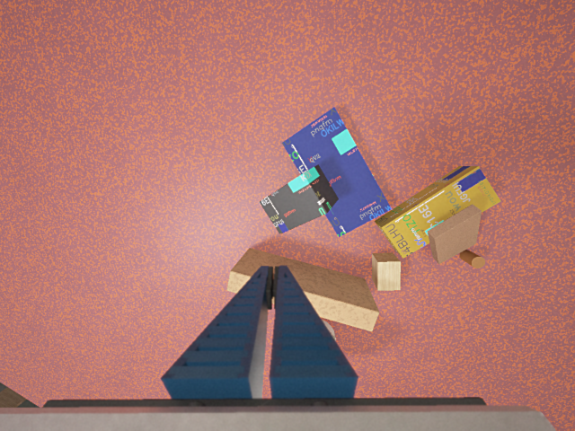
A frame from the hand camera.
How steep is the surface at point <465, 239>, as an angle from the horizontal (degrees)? 40°.
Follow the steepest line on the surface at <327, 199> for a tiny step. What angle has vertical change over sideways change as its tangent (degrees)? 65°.
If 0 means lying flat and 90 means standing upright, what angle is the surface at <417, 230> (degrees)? 0°.
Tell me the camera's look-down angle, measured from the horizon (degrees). 76°.
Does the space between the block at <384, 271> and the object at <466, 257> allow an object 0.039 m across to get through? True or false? True.
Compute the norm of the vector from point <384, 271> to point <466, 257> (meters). 0.102 m.
